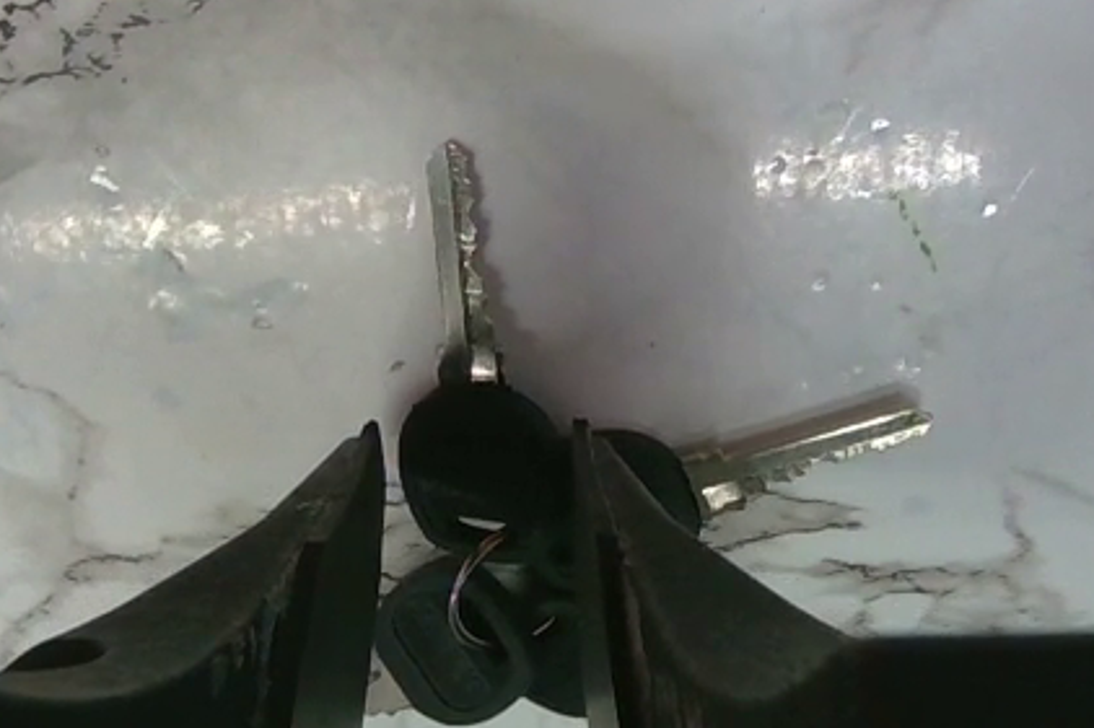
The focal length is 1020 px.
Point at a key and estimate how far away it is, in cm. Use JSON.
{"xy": [462, 685], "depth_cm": 16.4}
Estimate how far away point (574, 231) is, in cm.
14.1
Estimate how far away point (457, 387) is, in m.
0.15
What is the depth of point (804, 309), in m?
0.14
